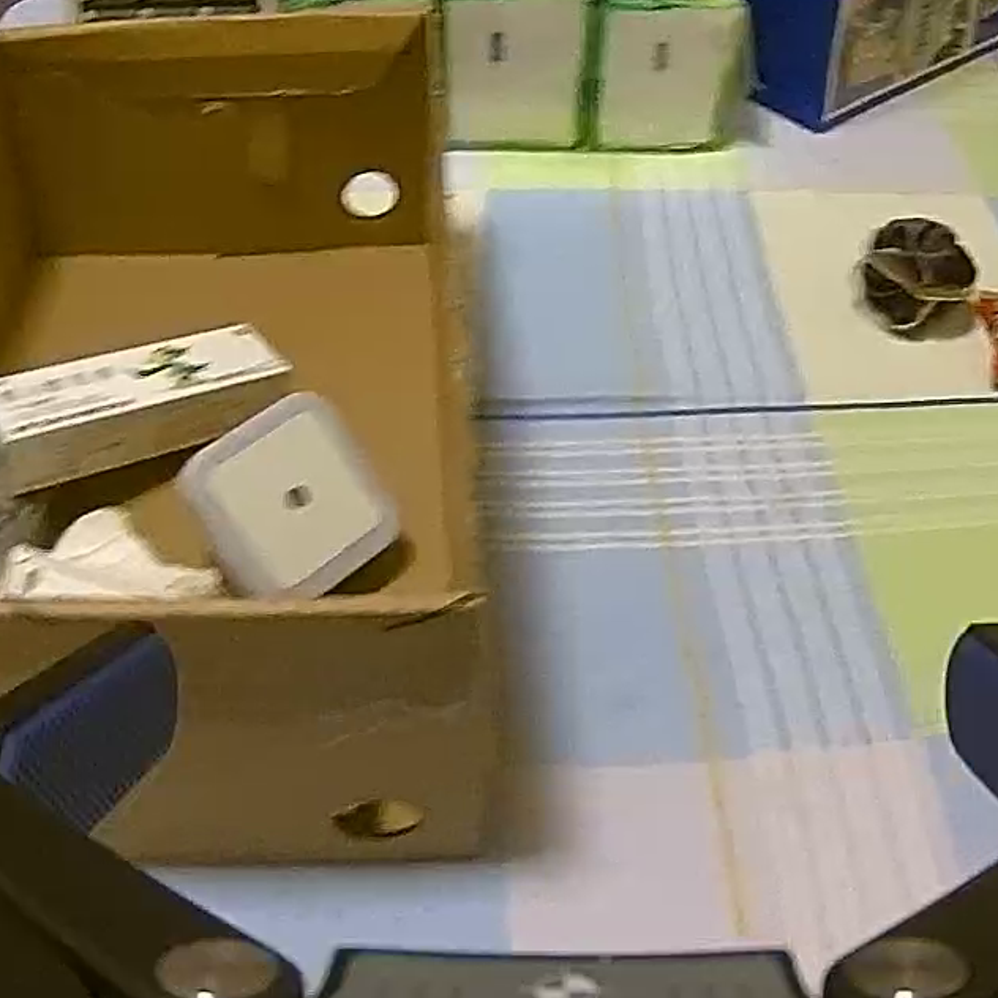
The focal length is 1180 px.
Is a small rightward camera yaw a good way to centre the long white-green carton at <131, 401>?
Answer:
no
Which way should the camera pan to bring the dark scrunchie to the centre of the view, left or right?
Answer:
right
